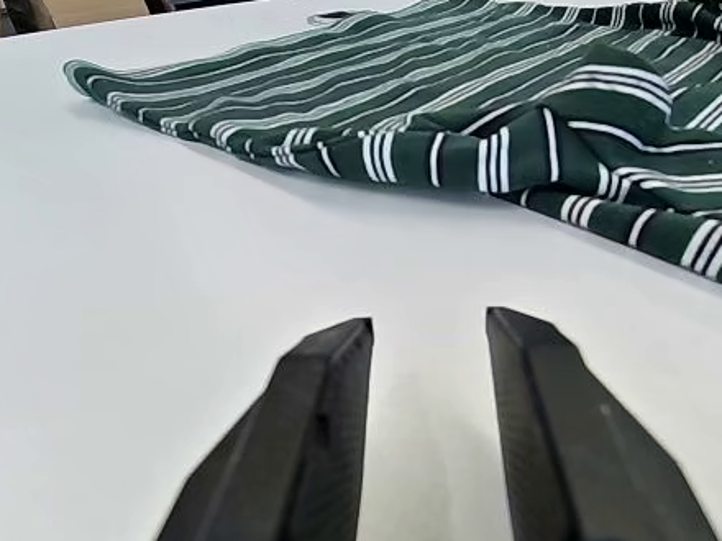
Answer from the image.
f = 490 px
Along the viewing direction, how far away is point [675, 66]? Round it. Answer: 31 centimeters.
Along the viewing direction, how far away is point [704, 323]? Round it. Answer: 14 centimeters.
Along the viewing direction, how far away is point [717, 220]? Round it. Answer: 17 centimeters.
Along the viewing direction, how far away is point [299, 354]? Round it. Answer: 8 centimeters.
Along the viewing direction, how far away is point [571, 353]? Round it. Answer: 7 centimeters.
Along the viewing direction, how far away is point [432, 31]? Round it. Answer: 42 centimeters.
